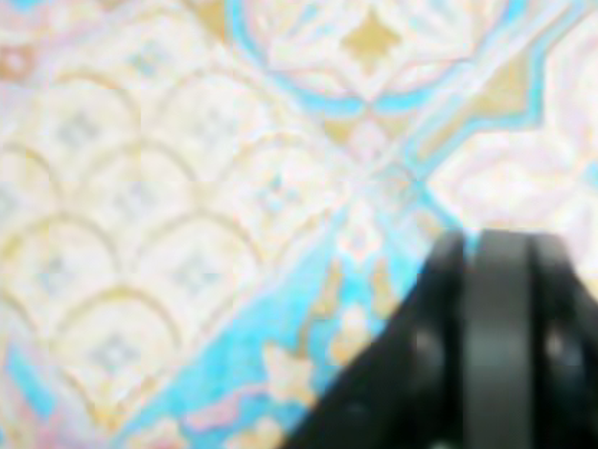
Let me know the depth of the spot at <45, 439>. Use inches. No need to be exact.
9 inches
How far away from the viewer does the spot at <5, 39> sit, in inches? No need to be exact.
10 inches
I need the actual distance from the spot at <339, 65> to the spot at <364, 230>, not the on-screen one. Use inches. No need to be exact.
2 inches
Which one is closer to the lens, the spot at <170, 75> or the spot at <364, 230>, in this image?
the spot at <364, 230>
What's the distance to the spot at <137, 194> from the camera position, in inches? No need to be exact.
9 inches
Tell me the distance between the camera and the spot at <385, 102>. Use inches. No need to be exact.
9 inches
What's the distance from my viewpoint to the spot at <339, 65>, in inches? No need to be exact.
9 inches
